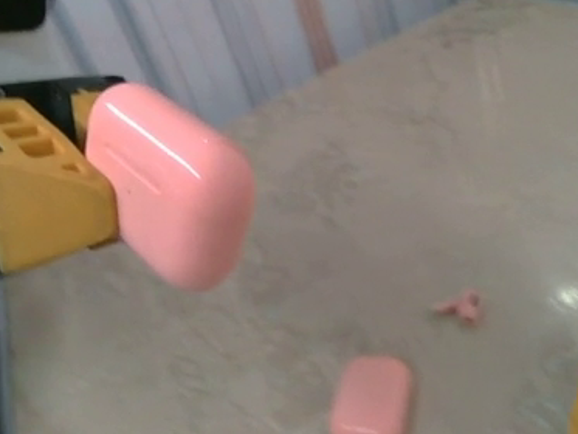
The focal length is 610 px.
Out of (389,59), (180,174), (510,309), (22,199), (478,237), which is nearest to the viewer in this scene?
(180,174)

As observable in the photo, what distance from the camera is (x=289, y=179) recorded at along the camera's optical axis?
0.614 m

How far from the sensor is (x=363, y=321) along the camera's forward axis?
1.455 feet

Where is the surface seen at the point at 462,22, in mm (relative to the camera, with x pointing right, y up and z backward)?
(221, 248, -769)

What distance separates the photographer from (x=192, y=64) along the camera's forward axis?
77.3 cm

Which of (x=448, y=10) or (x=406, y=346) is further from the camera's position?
(x=448, y=10)

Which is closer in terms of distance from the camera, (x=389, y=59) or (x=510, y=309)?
(x=510, y=309)

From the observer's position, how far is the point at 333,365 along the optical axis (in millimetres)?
422

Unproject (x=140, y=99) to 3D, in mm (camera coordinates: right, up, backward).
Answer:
(-40, 31, -160)

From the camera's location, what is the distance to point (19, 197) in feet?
0.540

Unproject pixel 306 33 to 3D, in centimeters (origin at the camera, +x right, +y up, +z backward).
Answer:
(2.3, 25.1, -82.0)

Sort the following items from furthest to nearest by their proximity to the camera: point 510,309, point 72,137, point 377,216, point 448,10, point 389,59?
point 448,10
point 389,59
point 377,216
point 510,309
point 72,137

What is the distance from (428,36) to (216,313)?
0.473 meters

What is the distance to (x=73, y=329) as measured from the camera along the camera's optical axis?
536 mm

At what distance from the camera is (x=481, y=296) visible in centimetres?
42.7

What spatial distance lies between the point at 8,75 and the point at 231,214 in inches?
4.91

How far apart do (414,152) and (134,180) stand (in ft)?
1.501

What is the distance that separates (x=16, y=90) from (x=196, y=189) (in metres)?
0.113

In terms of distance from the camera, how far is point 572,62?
0.618 metres

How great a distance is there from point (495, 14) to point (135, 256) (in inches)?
20.84

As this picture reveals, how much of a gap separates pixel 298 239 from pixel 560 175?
220 mm

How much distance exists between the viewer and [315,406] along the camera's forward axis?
400mm

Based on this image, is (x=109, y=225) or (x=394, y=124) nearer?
(x=109, y=225)
